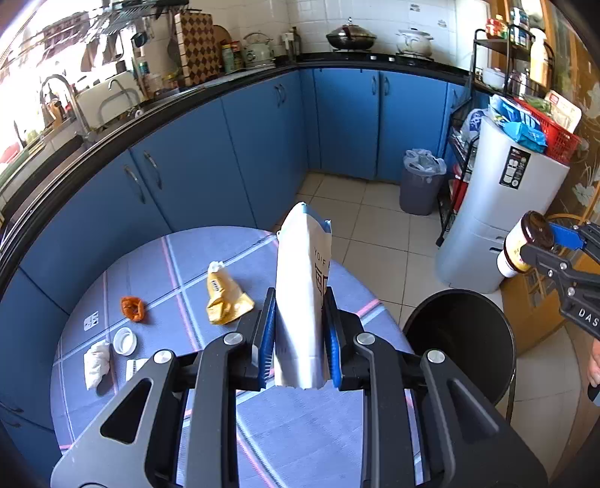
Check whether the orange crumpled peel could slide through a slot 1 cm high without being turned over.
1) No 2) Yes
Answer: 1)
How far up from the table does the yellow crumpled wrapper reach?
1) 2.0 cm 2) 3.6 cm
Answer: 2)
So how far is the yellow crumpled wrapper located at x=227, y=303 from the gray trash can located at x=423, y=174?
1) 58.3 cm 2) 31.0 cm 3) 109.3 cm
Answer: 3)
